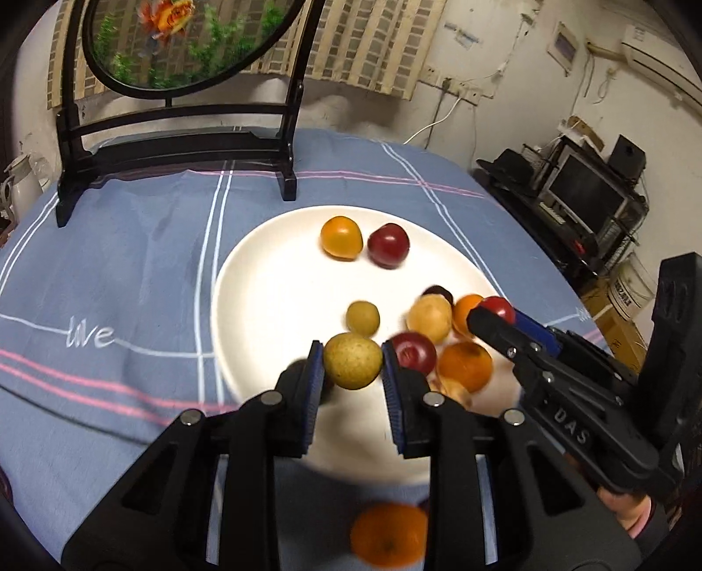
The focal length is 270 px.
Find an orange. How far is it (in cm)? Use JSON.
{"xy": [342, 238], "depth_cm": 24.1}
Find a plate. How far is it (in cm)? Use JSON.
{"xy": [281, 294], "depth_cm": 21.1}
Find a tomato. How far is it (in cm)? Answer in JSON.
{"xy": [496, 304], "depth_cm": 15.3}
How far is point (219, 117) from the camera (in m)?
0.764
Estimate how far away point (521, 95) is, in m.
0.911
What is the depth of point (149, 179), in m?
0.281
